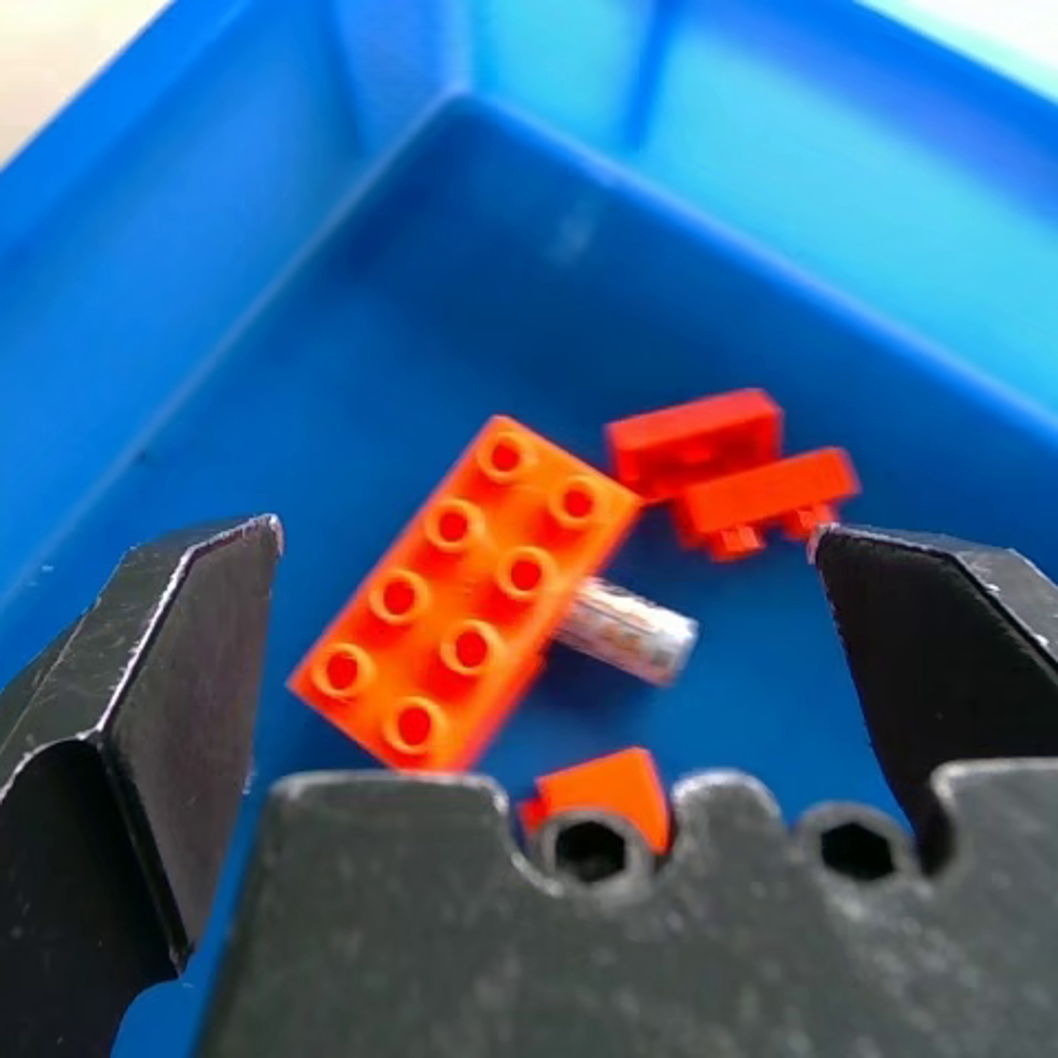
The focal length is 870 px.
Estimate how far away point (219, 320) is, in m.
0.17
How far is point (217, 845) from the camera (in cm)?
7.5
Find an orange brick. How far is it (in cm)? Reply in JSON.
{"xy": [466, 583], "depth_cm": 13.8}
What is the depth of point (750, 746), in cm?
14.8
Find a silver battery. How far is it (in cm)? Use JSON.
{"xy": [629, 631], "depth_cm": 14.4}
